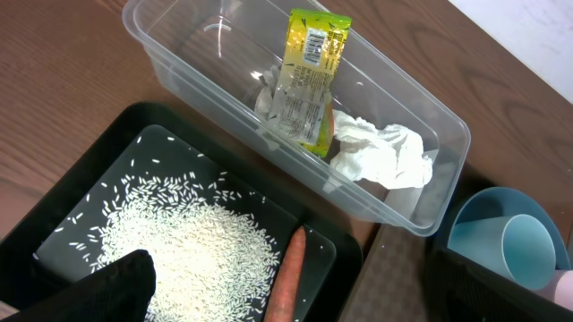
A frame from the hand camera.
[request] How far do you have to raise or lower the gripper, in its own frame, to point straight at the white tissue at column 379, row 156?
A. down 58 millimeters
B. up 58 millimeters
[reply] A
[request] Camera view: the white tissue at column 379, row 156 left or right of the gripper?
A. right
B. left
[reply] A
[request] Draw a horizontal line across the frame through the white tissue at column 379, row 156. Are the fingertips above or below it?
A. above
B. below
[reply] B
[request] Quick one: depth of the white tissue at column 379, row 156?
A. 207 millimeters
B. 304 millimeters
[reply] B
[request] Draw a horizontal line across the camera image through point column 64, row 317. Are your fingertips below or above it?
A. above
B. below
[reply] A
